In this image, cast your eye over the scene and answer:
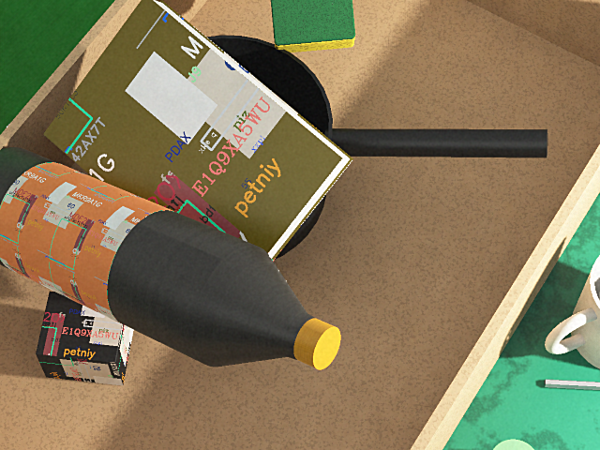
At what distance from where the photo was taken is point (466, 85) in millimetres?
1226

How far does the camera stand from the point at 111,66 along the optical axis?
40.78 inches

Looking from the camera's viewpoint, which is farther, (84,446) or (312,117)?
(312,117)

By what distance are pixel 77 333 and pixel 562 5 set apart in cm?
49.9

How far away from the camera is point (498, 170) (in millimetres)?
1186

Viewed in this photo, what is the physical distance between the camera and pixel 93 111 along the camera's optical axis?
1.041m

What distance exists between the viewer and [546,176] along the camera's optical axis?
1.184 m

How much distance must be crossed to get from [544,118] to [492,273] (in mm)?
158

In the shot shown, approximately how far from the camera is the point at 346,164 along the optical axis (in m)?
1.023

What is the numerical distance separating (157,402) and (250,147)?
225mm

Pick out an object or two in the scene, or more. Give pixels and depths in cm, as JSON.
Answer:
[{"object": "bottle", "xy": [152, 268], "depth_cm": 93.3}, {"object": "mug", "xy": [584, 322], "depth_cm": 104.6}]

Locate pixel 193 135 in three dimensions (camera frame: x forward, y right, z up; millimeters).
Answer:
(1020, -78, 66)

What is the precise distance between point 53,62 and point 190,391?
88.0cm

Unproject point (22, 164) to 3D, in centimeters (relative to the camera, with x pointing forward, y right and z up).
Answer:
(102.9, -20.5, 4.5)

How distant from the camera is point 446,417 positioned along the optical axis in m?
0.977

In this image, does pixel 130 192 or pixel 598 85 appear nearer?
pixel 130 192

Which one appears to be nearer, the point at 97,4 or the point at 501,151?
the point at 501,151

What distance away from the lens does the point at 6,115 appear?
6.049ft
